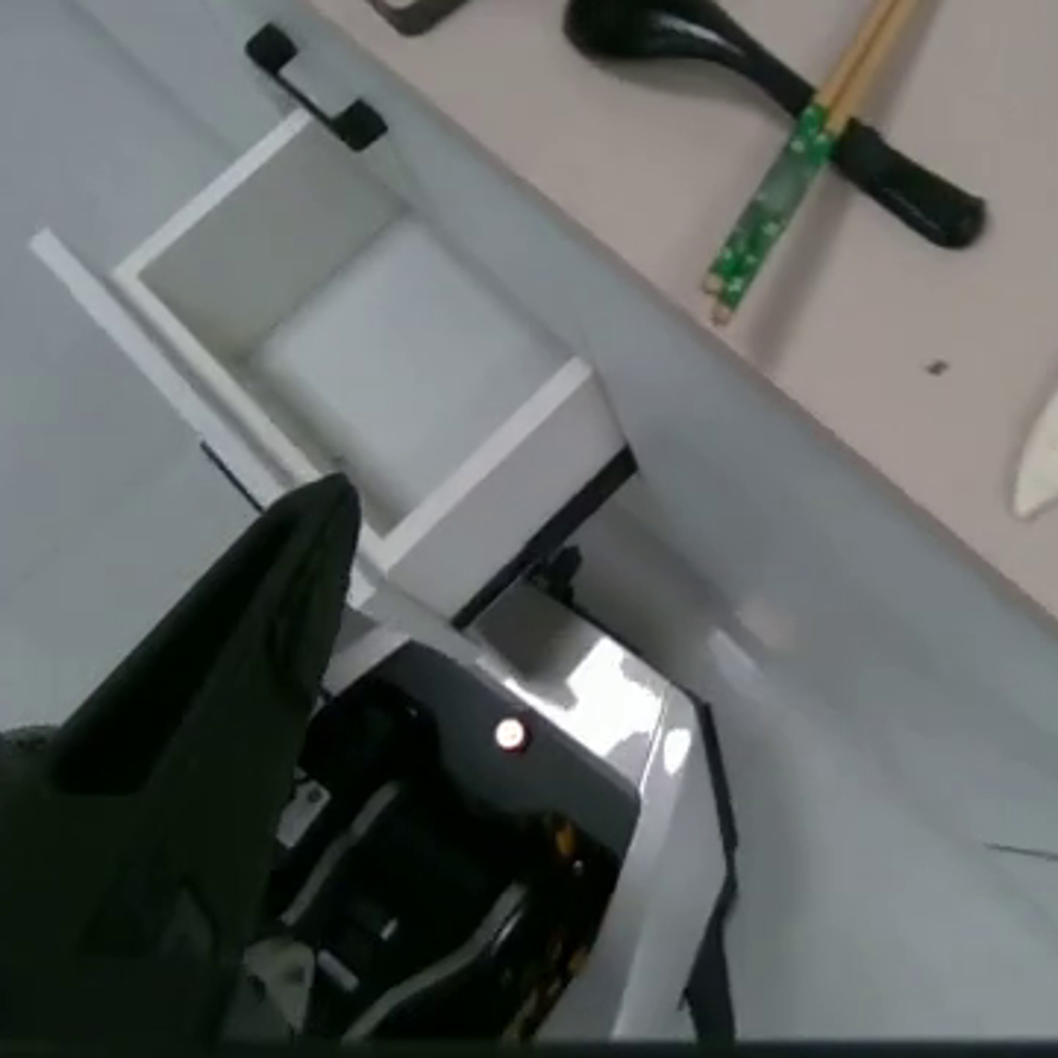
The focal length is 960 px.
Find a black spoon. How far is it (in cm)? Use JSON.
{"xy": [718, 42], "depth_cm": 28.6}
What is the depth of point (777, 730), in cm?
95.5
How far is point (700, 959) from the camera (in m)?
0.840
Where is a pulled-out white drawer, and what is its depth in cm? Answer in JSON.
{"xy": [301, 312], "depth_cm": 78.4}
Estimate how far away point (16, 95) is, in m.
1.309
